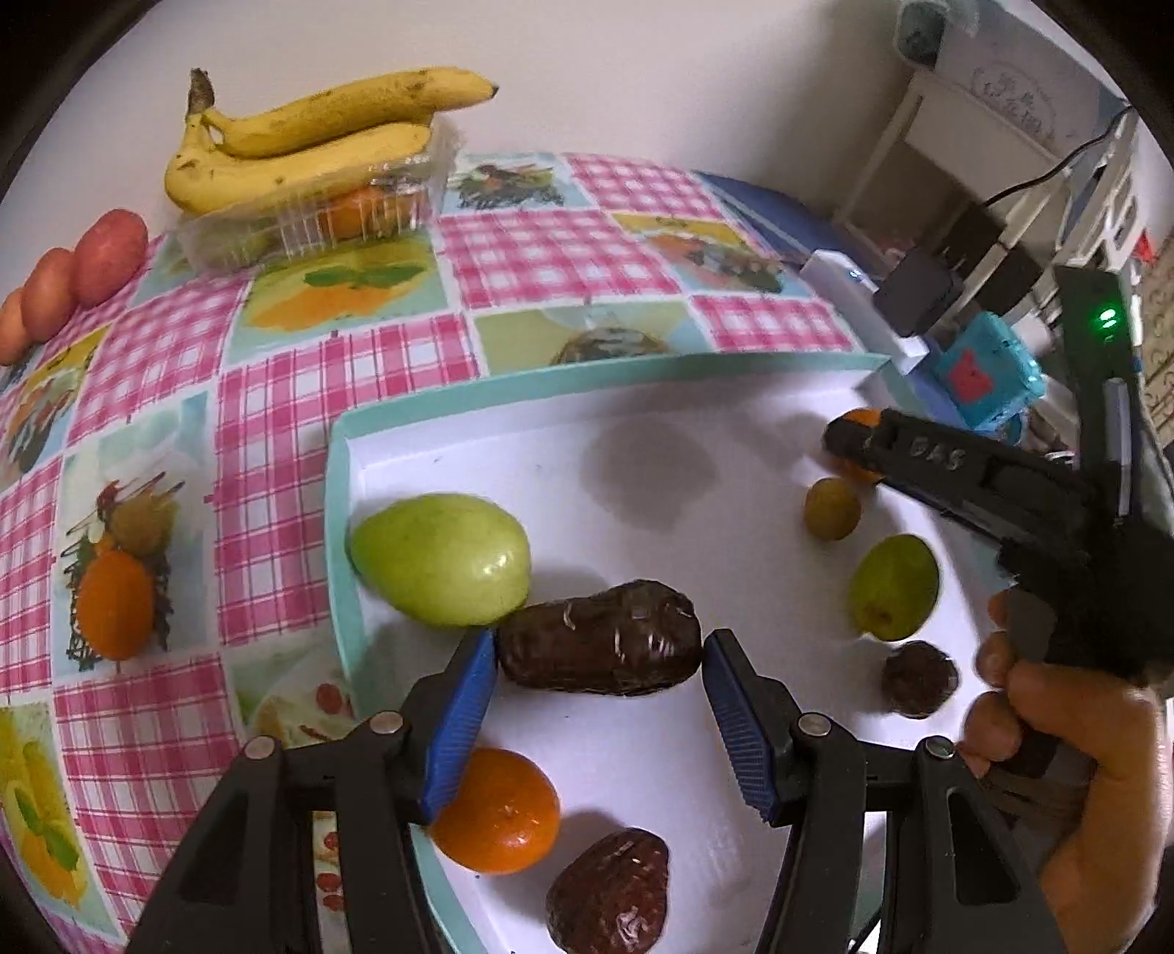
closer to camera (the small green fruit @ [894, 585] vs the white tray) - the small green fruit
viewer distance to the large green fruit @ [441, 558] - 4 in
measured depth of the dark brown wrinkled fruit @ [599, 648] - 4 in
